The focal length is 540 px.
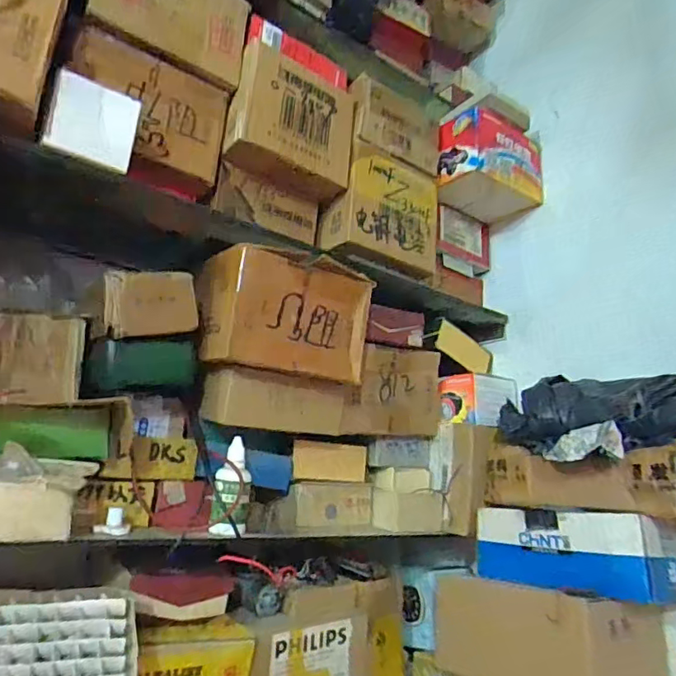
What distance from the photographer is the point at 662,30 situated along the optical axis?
720mm

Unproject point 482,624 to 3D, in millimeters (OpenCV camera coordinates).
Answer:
(150, 297, 554)

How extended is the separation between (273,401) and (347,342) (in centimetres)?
10.4

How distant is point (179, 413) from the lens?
586 millimetres

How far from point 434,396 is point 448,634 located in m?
0.276

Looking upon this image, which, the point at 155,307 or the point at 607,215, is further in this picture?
the point at 607,215

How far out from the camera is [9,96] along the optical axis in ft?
1.356

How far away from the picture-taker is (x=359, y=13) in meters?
0.782

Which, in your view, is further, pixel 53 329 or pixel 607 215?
pixel 607 215

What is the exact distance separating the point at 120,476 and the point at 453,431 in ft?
1.297

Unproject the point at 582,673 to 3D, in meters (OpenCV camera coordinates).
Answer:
(0.213, 0.292, 0.465)

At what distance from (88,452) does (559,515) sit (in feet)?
1.505

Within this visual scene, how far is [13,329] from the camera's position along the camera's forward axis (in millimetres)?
481

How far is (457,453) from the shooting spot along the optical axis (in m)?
0.673

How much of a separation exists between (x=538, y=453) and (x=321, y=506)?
0.816ft

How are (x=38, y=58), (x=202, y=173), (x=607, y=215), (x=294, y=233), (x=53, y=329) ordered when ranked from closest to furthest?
(x=38, y=58) < (x=53, y=329) < (x=202, y=173) < (x=294, y=233) < (x=607, y=215)

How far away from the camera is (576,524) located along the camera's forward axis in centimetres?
52.0

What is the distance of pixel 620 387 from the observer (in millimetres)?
545

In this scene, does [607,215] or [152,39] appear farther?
[607,215]

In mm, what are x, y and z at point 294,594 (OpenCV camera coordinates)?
(-48, 287, 598)

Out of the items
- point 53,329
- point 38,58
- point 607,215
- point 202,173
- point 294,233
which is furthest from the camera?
point 607,215

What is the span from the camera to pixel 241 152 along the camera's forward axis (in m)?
0.578

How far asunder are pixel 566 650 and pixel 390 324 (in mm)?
375
